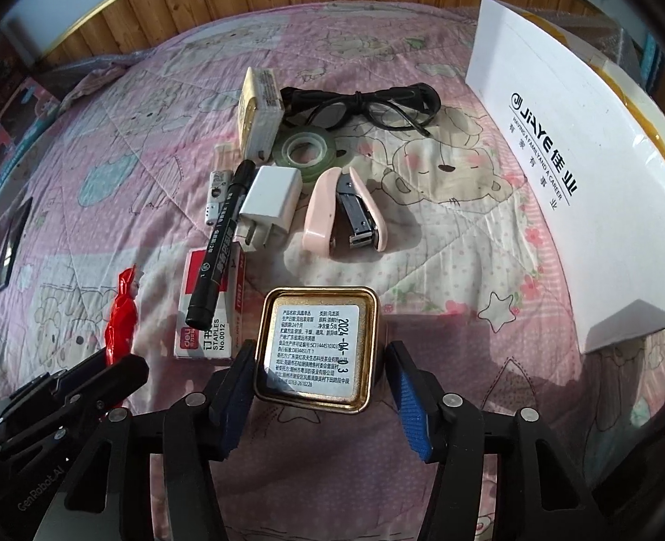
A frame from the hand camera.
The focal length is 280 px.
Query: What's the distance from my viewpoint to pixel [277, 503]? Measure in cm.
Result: 11.0cm
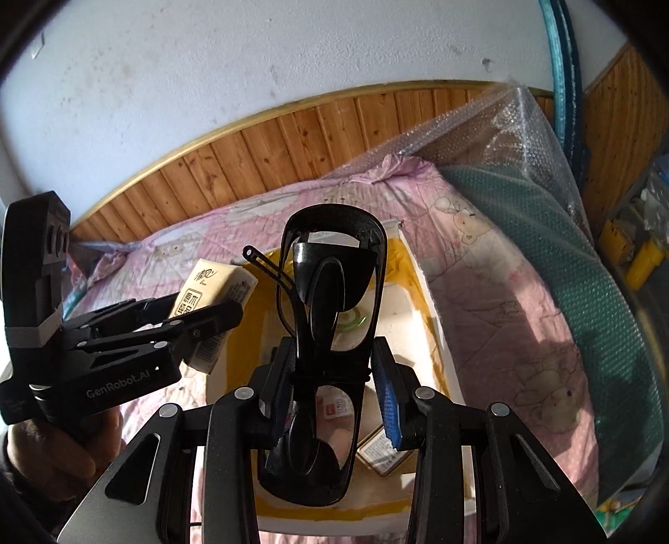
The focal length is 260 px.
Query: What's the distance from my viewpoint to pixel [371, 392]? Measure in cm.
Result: 28.6cm
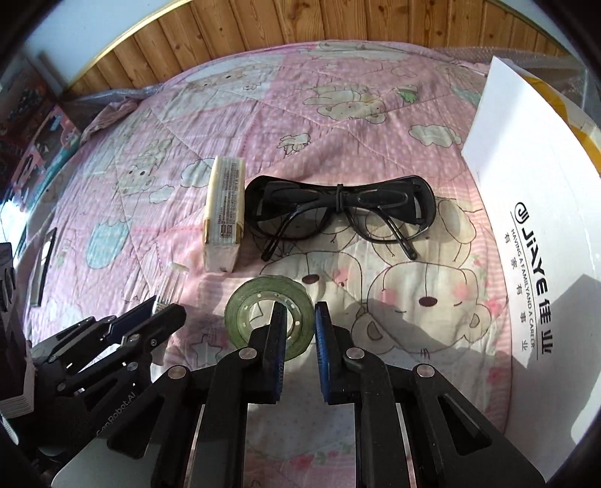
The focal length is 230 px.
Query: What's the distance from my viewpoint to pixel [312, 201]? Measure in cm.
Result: 16.6cm
